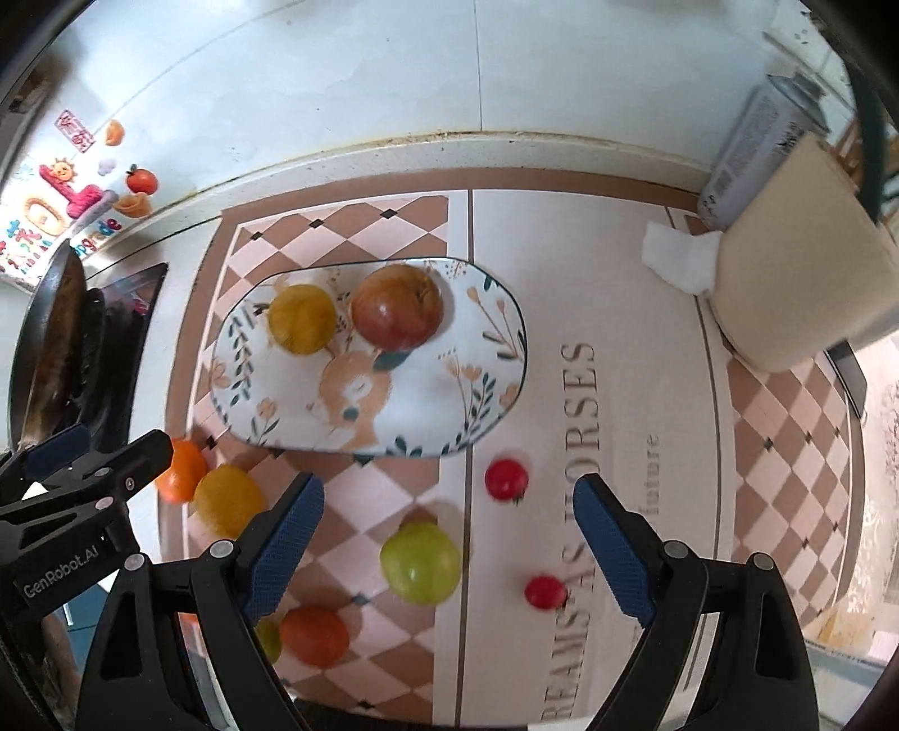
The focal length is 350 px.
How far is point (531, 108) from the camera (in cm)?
25.7
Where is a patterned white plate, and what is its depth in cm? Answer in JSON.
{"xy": [351, 397], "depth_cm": 27.2}
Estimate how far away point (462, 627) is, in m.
0.225
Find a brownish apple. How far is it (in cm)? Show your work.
Location: (398, 305)
Endpoints: (363, 337), (431, 279)
Span in the image = √((431 - 363)² + (337 - 279)²) = 89 px
True span ≈ 6.4 cm
Distance from the camera = focal length · true span / span in the image = 350 · 6.4 / 89 = 25.2 cm
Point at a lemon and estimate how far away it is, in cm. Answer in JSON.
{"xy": [301, 313], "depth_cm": 23.7}
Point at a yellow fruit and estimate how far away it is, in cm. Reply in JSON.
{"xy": [229, 498], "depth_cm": 21.7}
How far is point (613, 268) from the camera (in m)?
0.288
